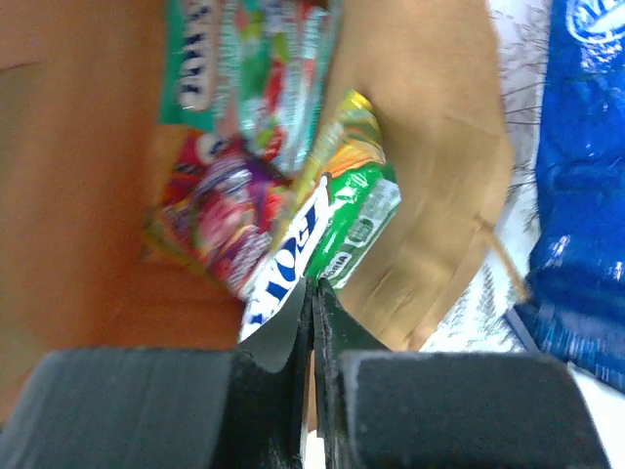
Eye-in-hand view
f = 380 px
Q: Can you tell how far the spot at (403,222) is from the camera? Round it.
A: 0.22 m
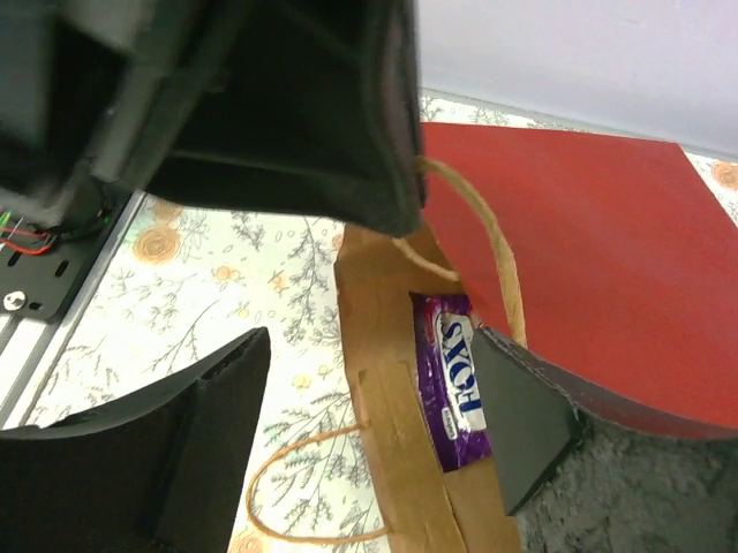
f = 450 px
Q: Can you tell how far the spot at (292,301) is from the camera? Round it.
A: 0.38 m
